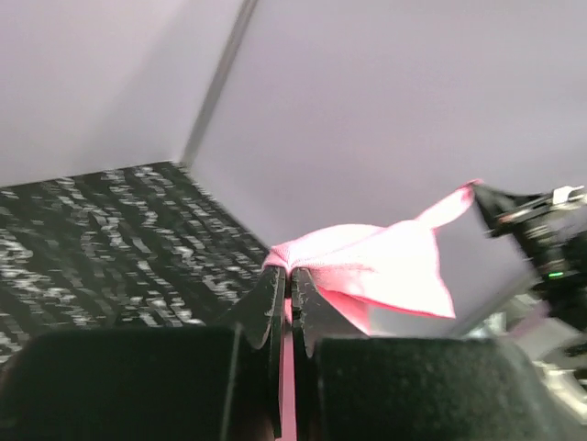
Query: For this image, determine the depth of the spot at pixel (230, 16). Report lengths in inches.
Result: 39.5 inches.
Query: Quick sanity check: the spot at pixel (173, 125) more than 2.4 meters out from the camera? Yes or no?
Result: No.
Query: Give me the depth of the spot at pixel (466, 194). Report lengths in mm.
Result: 633 millimeters.
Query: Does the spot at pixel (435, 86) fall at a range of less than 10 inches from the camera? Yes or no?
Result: No.
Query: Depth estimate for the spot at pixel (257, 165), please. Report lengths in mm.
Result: 1163 millimeters.
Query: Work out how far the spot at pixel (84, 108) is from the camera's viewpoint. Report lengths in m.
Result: 0.840 meters.
